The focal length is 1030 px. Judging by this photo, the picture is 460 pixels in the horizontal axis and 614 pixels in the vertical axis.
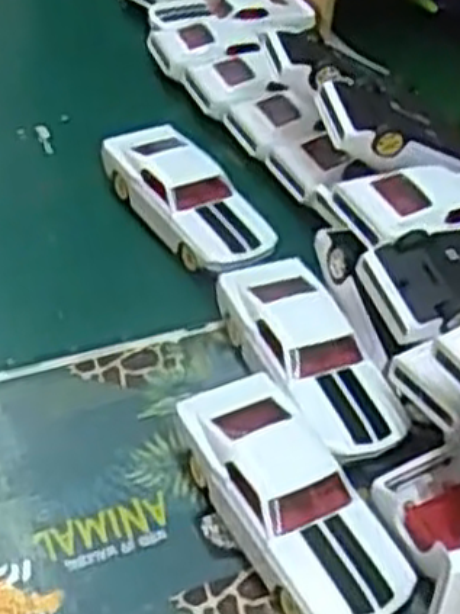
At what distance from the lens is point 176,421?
0.50m

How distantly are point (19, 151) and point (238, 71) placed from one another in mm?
163

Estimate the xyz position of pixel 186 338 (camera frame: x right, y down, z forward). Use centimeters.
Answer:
(-2.3, 1.7, 55.3)

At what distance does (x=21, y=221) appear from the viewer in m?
0.65

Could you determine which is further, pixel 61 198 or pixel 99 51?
pixel 99 51

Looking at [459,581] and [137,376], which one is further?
[137,376]

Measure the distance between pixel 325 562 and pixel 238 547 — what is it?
0.04 m

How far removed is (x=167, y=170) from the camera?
24.04 inches

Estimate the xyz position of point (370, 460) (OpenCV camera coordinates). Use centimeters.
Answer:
(6.7, 7.3, 49.5)

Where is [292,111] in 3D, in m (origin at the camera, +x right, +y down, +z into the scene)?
(0.043, -0.135, 0.697)

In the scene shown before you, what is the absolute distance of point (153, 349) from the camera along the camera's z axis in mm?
545

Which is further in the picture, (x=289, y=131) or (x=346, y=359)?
(x=289, y=131)

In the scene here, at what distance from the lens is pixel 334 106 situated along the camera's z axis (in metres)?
0.58

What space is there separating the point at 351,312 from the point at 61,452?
168mm

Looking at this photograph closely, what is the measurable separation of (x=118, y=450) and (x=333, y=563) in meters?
0.12

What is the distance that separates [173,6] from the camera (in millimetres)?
803

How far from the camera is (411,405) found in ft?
1.66

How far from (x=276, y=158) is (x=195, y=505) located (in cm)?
26.4

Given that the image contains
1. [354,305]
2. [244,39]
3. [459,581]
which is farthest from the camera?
[244,39]

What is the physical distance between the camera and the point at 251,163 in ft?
2.21

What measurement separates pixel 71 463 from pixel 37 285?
170mm

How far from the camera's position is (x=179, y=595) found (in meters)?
0.44

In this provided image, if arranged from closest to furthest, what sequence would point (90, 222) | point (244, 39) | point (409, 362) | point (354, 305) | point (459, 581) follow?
1. point (459, 581)
2. point (409, 362)
3. point (354, 305)
4. point (90, 222)
5. point (244, 39)
